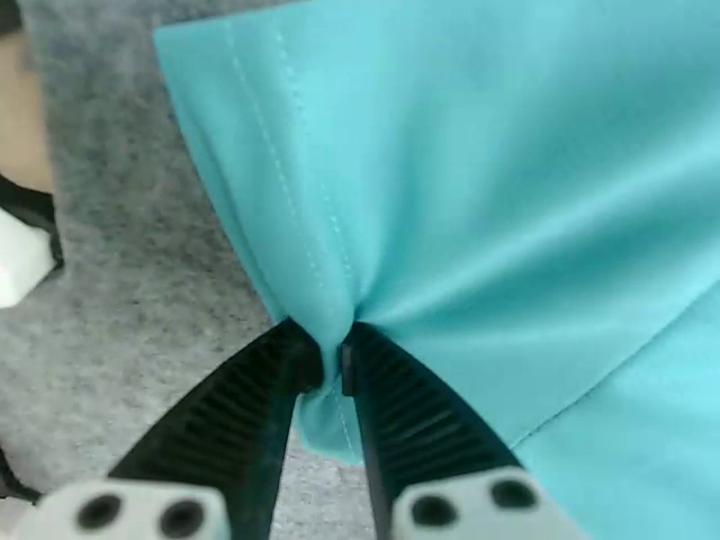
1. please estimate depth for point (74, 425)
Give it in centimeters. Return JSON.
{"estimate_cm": 16.0}
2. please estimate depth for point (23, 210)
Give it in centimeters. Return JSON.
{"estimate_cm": 10.3}
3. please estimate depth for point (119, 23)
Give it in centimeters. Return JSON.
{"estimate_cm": 7.7}
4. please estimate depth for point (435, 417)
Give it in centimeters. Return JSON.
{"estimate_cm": 9.6}
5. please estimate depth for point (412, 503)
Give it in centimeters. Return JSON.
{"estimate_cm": 7.6}
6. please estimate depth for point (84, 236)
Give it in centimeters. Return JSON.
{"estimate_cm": 10.7}
